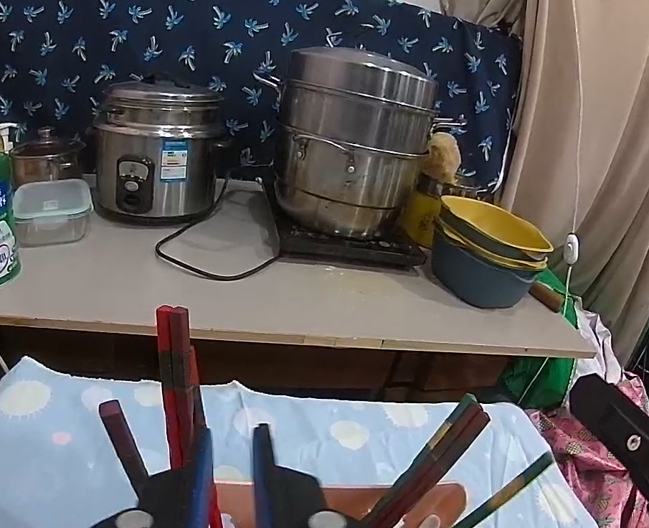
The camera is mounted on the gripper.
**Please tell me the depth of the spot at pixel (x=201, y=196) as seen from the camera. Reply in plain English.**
Depth: 82.6 cm.

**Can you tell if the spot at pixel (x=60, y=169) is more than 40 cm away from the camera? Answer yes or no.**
Yes

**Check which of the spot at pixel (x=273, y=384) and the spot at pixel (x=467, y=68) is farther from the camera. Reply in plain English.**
The spot at pixel (x=467, y=68) lies farther out.

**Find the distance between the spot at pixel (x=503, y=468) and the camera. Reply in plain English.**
Depth: 46.7 cm.

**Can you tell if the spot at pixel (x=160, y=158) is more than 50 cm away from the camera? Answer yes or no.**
Yes

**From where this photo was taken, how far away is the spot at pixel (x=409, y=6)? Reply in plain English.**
About 95.6 cm from the camera.

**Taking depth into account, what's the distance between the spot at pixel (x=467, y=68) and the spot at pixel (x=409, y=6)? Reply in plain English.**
Roughly 20.5 cm.

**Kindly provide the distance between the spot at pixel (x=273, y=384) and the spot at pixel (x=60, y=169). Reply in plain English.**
63.8 cm or so.

